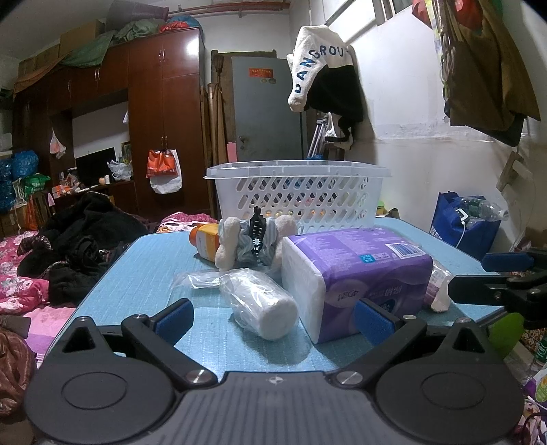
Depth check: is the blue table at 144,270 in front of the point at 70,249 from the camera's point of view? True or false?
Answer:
True.
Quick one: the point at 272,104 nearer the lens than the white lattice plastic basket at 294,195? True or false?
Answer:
False.
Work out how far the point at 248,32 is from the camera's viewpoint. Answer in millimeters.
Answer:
It's 2332 millimeters away.
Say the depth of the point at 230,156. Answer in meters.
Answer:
Around 2.733 meters.
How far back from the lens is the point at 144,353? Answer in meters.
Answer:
Roughly 0.072 meters.
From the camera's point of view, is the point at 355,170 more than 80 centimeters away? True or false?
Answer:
False.
